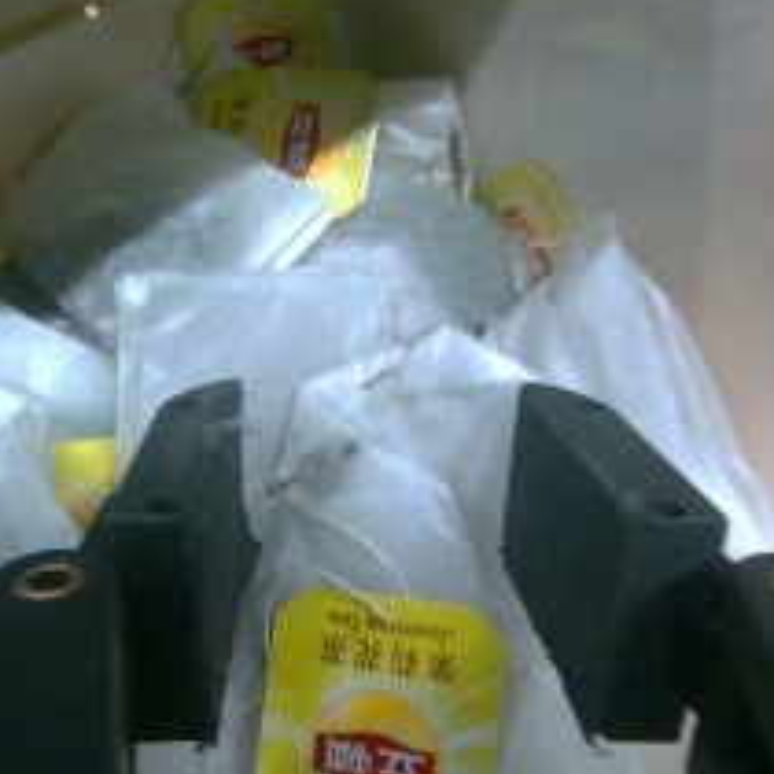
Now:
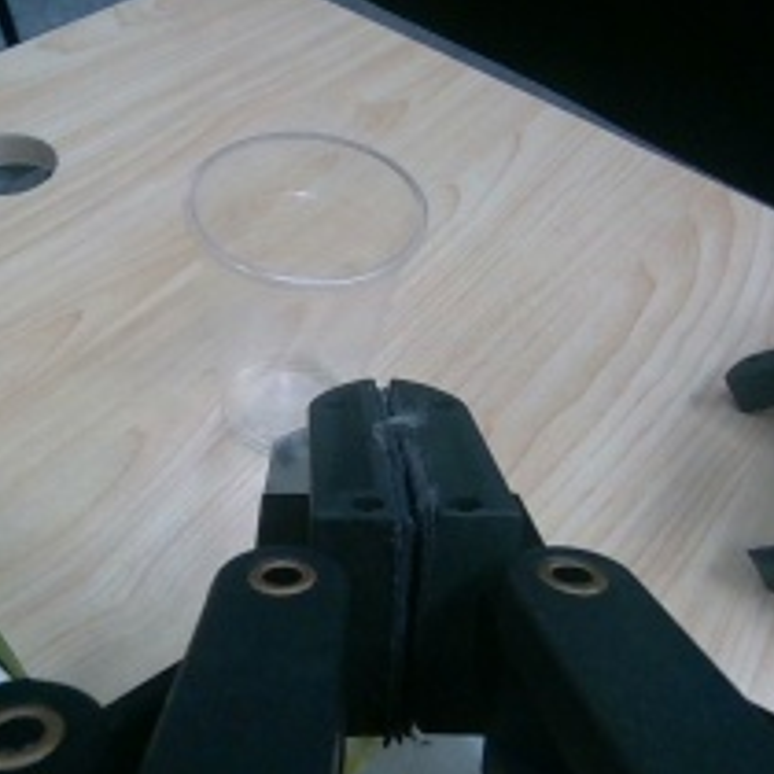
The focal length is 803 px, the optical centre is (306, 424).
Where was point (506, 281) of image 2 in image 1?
out of view
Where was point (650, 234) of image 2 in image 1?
out of view
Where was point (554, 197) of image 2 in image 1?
out of view
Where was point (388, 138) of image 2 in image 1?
out of view
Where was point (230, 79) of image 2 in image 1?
out of view
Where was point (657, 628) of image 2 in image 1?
on the gripper
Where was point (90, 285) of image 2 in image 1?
out of view
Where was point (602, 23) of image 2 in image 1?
out of view
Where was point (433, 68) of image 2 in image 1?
out of view
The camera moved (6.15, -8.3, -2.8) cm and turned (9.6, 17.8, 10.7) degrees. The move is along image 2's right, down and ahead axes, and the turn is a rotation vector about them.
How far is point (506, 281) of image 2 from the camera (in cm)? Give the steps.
Same point in image 1: out of view, so can't triangulate
Depth by eye: about 36.0 cm
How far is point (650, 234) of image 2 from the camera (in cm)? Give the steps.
Same point in image 1: out of view, so can't triangulate
Depth by eye: about 39.0 cm
